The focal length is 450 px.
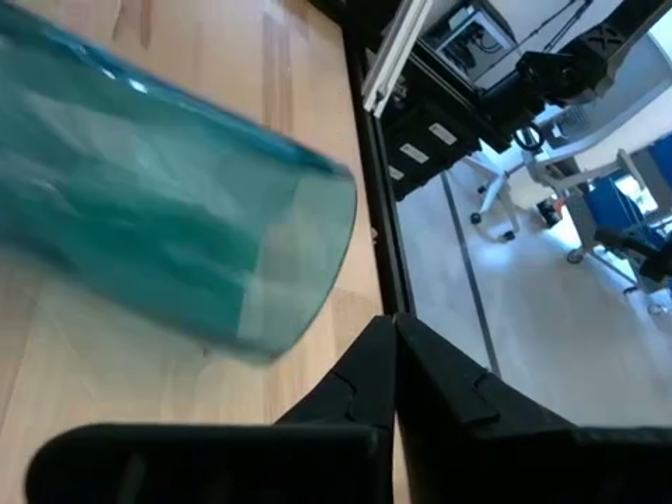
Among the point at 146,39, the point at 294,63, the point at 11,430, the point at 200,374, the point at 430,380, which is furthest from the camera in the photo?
the point at 294,63

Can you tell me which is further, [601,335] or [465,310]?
[601,335]

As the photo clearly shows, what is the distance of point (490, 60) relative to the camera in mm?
2660

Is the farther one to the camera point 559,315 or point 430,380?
point 559,315

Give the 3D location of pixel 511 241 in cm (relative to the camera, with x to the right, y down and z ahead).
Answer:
(98.1, -5.8, 251.1)

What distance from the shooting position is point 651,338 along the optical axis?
356.8cm

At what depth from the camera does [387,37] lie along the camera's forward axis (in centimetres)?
41.1

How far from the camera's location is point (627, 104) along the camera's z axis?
1903mm

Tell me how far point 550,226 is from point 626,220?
453 mm

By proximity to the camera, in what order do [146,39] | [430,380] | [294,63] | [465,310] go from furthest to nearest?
1. [465,310]
2. [294,63]
3. [146,39]
4. [430,380]

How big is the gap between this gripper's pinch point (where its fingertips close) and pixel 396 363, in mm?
25

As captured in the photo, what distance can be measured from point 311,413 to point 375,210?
0.961ft

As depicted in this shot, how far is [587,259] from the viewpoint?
128.74 inches

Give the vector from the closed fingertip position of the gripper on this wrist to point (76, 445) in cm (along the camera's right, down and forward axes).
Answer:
(-3.1, -0.6, -7.5)

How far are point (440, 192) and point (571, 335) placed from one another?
3.781 feet

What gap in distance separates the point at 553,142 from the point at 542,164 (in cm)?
13.2

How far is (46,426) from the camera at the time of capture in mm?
147

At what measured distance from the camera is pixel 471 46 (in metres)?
2.526

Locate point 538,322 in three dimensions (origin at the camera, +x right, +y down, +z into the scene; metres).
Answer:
(1.023, 0.358, 2.266)

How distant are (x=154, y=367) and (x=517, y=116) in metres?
0.532

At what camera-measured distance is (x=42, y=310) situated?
6.34 inches

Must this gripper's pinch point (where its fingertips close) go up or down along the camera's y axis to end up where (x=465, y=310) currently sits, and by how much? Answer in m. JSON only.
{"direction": "down", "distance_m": 0.218}

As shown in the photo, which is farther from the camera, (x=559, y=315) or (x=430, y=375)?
(x=559, y=315)

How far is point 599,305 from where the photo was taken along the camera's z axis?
3089mm

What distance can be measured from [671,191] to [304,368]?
3.286 m

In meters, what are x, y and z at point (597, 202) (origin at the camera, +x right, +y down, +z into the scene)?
(1.755, -0.333, 3.006)

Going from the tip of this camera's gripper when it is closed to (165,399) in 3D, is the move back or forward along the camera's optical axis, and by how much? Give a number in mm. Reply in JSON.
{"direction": "forward", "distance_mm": 67}
